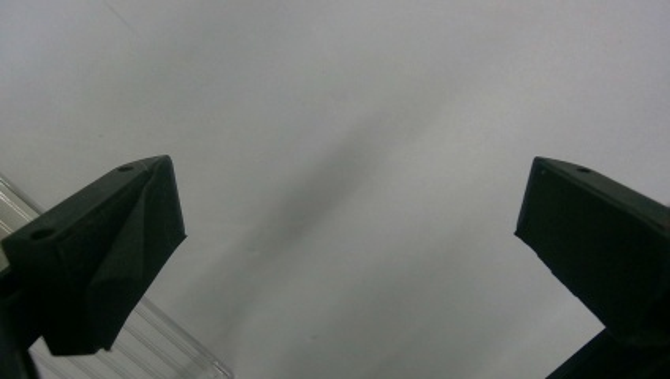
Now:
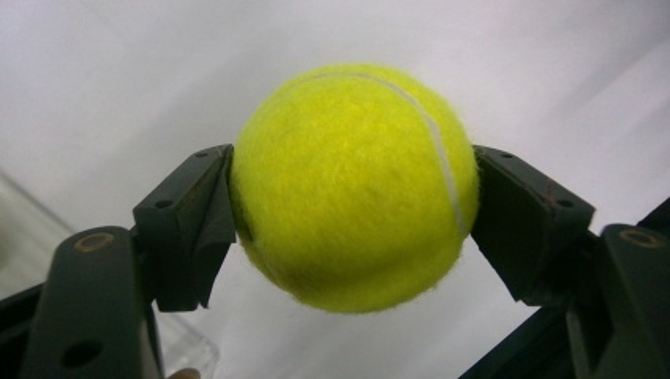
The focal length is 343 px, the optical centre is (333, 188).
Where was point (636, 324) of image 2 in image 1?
on the gripper
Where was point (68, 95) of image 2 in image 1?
[72, 88]
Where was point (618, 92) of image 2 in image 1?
out of view
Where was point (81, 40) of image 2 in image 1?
[86, 28]
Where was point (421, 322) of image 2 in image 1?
[463, 347]
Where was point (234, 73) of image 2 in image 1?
[252, 62]
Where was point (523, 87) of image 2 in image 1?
[582, 74]
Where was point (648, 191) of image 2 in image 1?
out of view
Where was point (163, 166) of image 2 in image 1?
hidden
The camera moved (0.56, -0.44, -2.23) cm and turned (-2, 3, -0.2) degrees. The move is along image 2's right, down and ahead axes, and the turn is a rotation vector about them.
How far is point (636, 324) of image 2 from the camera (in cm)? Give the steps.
In image 1: it moves with the camera, so can't triangulate
Depth by eye ~ 5.3 cm
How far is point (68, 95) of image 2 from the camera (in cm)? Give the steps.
In image 1: (72, 88)
Lens distortion: small
Corrected for the turn = (72, 88) rotated by (2, -3, 0.2) degrees = (40, 69)
Parallax in x = 40 - 68 = -28 px
Pixels from centre = 40 - 333 = -293 px
Depth = (focal length * move right - pixels from centre * move ahead) / parallax = (343 * 0.56 - (-293) * (-2.23)) / (-28) = (192.08 - 653.39) / (-28) = -461.31 / (-28) = 16.5 cm
